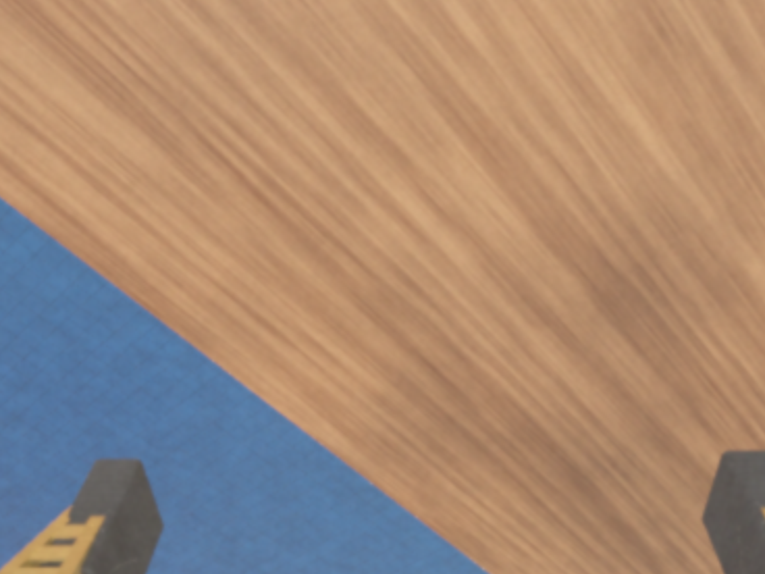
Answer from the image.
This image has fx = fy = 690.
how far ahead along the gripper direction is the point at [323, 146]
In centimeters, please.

17.1 centimeters.

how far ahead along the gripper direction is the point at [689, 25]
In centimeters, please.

16.6 centimeters.

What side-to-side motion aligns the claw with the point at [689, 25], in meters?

Close to 0.090 meters right.

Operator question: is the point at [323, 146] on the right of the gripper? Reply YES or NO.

NO

